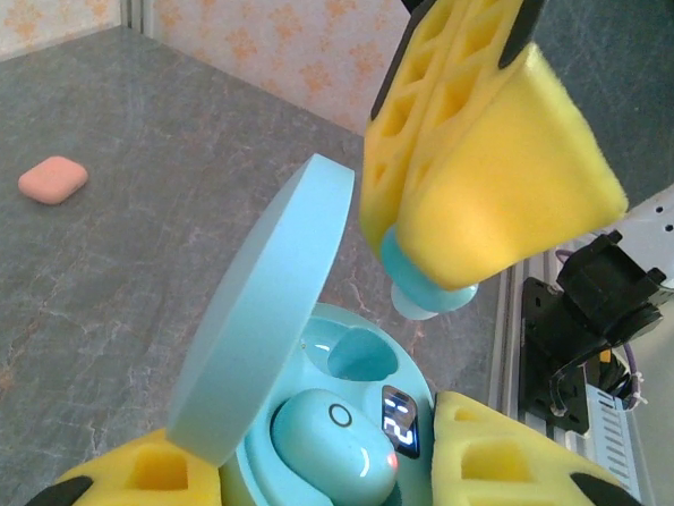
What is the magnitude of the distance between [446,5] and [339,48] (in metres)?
0.652

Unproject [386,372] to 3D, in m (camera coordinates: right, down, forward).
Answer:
(0.011, 0.027, 0.100)

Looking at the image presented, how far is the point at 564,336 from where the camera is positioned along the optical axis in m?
0.465

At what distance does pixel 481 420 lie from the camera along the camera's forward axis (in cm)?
7.9

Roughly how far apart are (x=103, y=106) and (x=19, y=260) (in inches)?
10.80

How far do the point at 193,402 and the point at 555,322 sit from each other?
19.08 inches

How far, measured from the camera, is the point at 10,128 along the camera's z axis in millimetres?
488

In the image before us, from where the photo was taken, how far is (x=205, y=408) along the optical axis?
0.063 meters

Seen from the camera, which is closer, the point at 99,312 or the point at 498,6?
the point at 498,6

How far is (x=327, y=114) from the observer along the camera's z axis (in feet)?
2.527

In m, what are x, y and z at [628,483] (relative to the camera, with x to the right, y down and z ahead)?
(0.268, 0.212, 0.412)

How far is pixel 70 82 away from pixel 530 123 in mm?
677

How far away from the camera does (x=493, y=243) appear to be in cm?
7.7

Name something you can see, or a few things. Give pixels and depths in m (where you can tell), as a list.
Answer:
- teal charging case [420,381]
- coral oval case [53,179]: 0.432 m

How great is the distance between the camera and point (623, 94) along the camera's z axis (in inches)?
2.91

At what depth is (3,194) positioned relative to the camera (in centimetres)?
42.3

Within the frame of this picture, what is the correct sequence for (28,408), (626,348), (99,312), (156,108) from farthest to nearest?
(156,108), (626,348), (99,312), (28,408)

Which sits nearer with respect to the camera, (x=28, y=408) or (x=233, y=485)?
(x=233, y=485)
